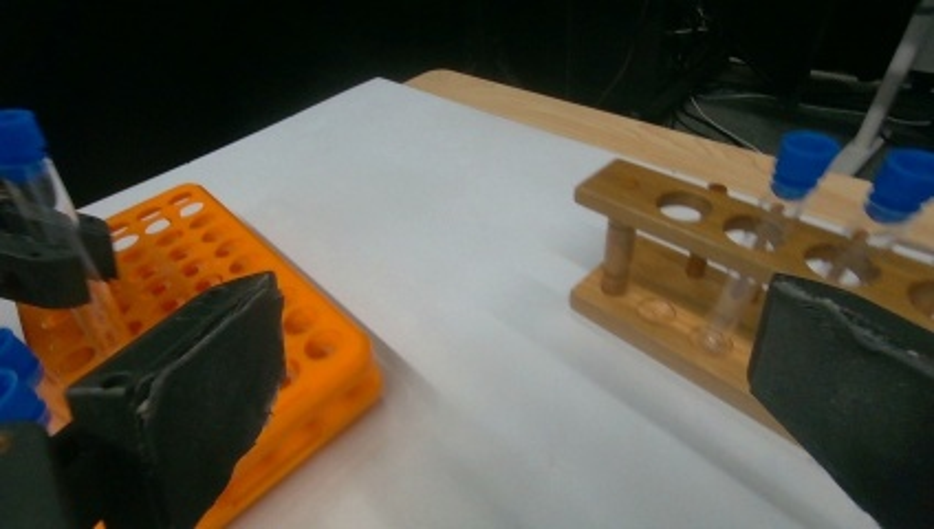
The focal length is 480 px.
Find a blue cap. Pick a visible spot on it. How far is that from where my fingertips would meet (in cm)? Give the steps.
Where the fingertips would meet: pixel (504, 291), depth ~ 11.2 cm
Blue cap: pixel (809, 148), depth ~ 15.8 cm
Ahead = object depth - fingertip depth = 15.8 - 11.2 = 4.6 cm
Right of the fingertips ~ 10.5 cm
Down from the fingertips ~ -4.5 cm
Straight-line distance = sqrt(ahead**2 + right**2 + down**2) = sqrt(4.6**2 + 10.5**2 + (-4.5)**2) = 12.3 cm
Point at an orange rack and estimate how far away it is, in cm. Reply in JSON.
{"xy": [186, 247], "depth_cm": 29.7}
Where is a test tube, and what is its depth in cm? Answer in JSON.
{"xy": [29, 179], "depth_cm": 15.5}
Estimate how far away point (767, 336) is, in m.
0.081
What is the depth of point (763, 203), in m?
0.178
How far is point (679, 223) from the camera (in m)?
0.198
